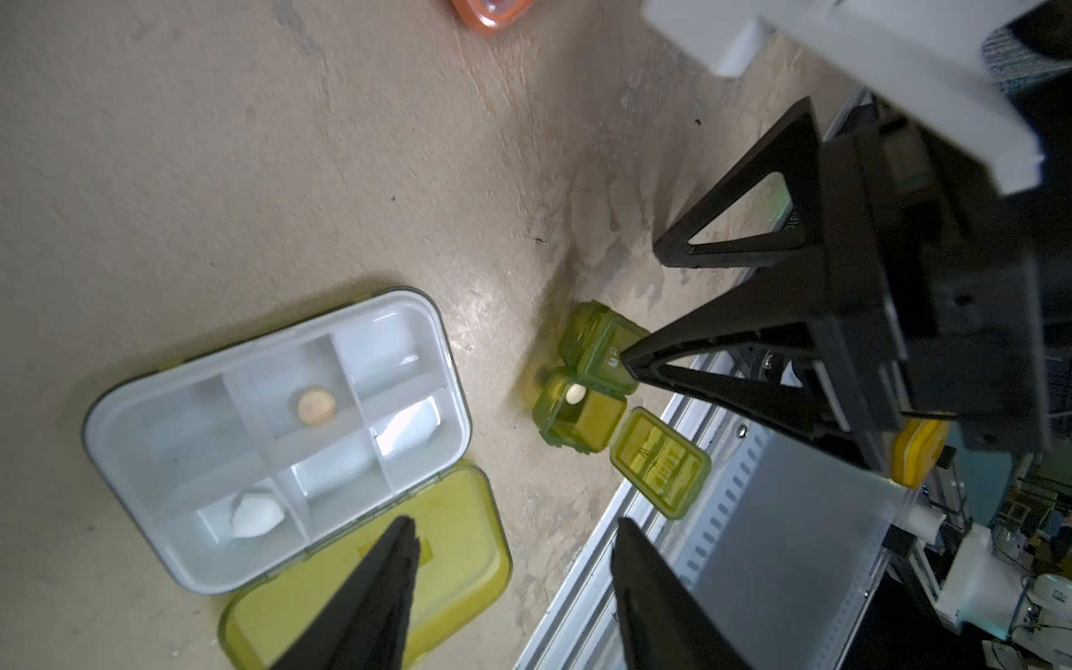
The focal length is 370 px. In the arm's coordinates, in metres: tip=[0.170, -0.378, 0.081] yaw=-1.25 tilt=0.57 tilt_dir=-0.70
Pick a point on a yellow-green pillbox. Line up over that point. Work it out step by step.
Yellow-green pillbox: at (458, 522)
Spot straight below the gripper: (447, 439)
Error right in the picture ≈ 0.005 m
Error up in the picture ≈ -0.040 m
Picture right, in the arm's axes = (cos(yaw), sin(yaw)) = (cos(-1.25), sin(-1.25)) = (0.315, -0.949)
Picture up, in the arm's axes = (-sin(yaw), cos(yaw)) = (0.949, 0.315)
Move = error right × picture right + error up × picture up = 0.005 × (0.315, -0.949) + (-0.040) × (0.949, 0.315) = (-0.036, -0.017) m
Target = tip + move = (0.170, -0.378) + (-0.036, -0.017) = (0.134, -0.395) m
Distance to move = √((-0.036)² + (-0.017)²) = 0.040 m
Lined up to begin with (within 0.02 m)? 0.040 ≥ 0.02, so no
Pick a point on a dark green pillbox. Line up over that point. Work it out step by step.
Dark green pillbox: at (586, 394)
Spot straight below the gripper: (447, 439)
Error right in the picture ≈ 0.059 m
Error up in the picture ≈ 0.010 m
Picture right, in the arm's axes = (cos(yaw), sin(yaw)) = (cos(-1.25), sin(-1.25)) = (0.315, -0.949)
Picture up, in the arm's axes = (-sin(yaw), cos(yaw)) = (0.949, 0.315)
Move = error right × picture right + error up × picture up = 0.059 × (0.315, -0.949) + 0.010 × (0.949, 0.315) = (0.028, -0.053) m
Target = tip + move = (0.170, -0.378) + (0.028, -0.053) = (0.198, -0.431) m
Distance to move = √(0.028² + (-0.053)²) = 0.060 m
Lined up to begin with (within 0.02 m)? 0.060 ≥ 0.02, so no
